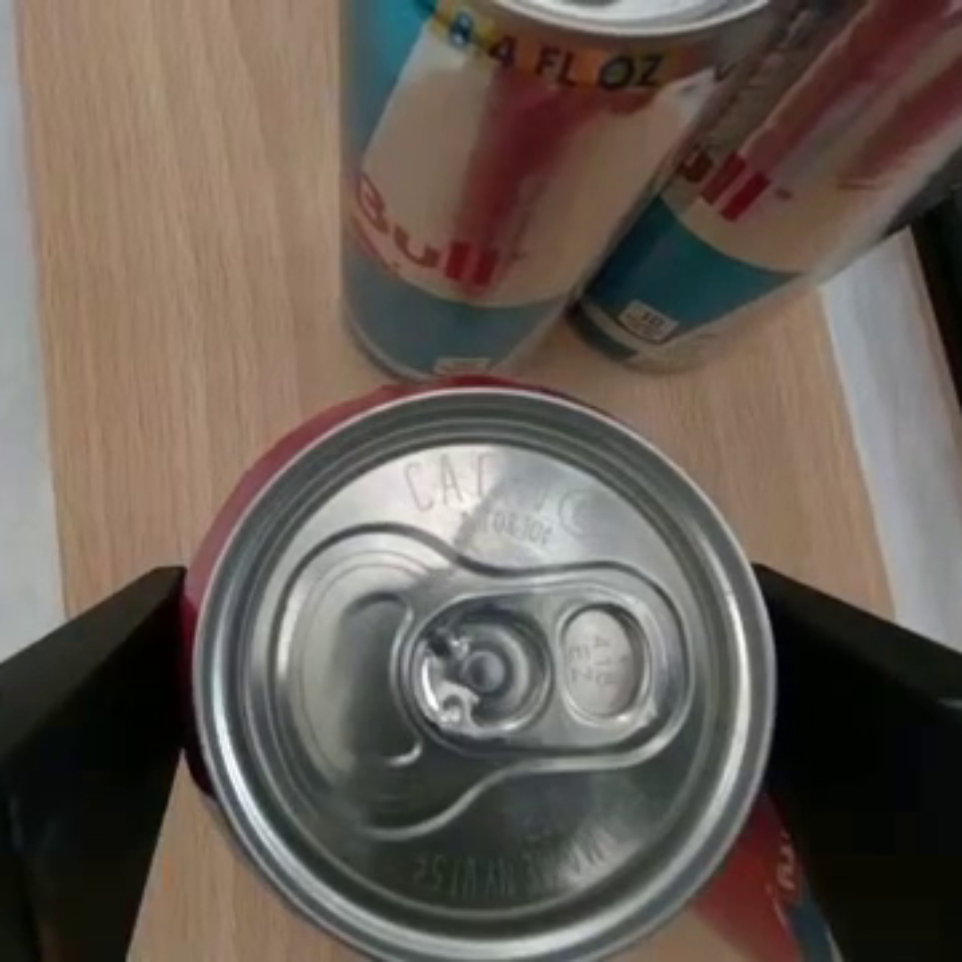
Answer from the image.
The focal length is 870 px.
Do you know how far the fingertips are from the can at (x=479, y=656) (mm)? Around 20 mm to the can at (x=479, y=656).
